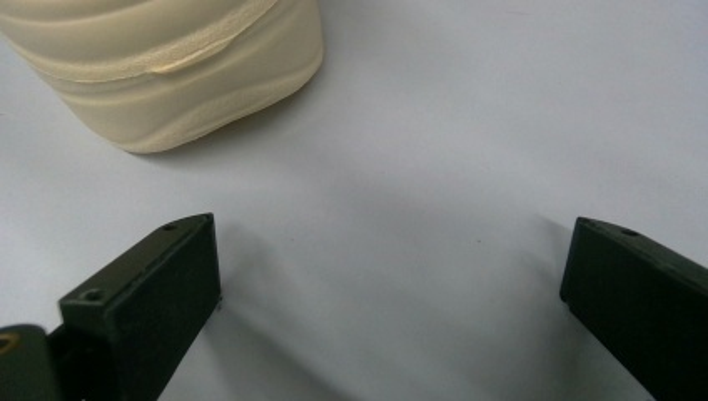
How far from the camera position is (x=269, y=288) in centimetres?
10.3

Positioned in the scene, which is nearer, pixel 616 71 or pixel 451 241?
pixel 451 241

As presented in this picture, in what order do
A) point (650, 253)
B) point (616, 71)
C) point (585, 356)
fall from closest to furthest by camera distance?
point (650, 253)
point (585, 356)
point (616, 71)

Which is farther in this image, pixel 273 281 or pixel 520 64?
pixel 520 64

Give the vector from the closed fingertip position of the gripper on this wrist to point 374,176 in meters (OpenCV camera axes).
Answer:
(-0.001, -0.018, 0.024)

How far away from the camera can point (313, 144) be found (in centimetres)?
14.2

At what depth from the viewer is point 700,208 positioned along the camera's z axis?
0.130m

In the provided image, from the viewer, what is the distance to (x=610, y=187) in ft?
0.437

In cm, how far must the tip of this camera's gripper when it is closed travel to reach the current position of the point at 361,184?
2.8

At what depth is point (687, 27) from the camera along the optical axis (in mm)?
164

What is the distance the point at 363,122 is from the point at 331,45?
4.4 cm

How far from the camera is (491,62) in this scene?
0.157m

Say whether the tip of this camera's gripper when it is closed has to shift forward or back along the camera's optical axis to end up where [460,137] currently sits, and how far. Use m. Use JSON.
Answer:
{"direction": "forward", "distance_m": 0.030}

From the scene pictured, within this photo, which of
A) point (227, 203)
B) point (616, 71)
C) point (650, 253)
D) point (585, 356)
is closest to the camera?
point (650, 253)

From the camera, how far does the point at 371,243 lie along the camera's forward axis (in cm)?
12.7

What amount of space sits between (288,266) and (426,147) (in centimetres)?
6.9

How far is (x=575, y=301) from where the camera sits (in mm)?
90

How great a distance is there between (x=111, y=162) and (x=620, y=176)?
0.195m

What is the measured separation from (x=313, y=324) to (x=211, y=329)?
0.032m

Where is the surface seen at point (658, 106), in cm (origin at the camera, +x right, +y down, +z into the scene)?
(12.5, -3.9, 14.7)

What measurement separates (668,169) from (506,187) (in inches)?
2.48

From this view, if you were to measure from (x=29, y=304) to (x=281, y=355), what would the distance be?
7.2cm

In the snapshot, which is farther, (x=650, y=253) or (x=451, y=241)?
(x=451, y=241)

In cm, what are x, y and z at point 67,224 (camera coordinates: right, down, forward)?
(-10.4, 0.8, 13.2)

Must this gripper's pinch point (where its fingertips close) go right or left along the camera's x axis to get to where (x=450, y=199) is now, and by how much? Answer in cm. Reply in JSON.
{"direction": "right", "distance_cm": 2.6}

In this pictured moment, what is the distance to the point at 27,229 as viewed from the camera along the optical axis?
13.1 cm

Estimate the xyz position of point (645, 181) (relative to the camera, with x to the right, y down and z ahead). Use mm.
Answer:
(110, -8, 134)
